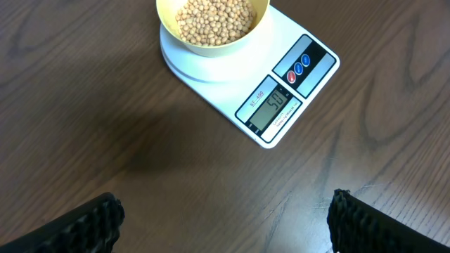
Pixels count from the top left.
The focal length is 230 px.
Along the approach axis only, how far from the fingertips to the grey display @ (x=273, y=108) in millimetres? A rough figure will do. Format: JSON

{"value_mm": 187}

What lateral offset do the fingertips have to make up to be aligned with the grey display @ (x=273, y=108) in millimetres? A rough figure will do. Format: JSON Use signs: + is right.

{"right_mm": 58}

